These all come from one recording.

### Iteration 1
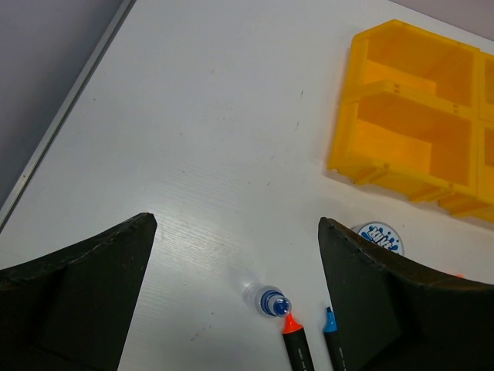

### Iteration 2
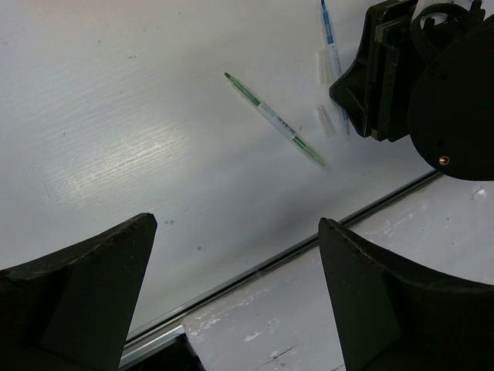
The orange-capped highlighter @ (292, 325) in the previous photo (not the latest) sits 368 mm from the camera.
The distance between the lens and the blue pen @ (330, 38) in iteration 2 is 310 mm.
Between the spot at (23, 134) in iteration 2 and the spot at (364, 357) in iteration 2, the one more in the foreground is the spot at (364, 357) in iteration 2.
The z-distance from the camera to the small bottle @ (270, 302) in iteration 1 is 272 mm.
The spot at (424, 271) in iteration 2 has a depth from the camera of 82 mm.
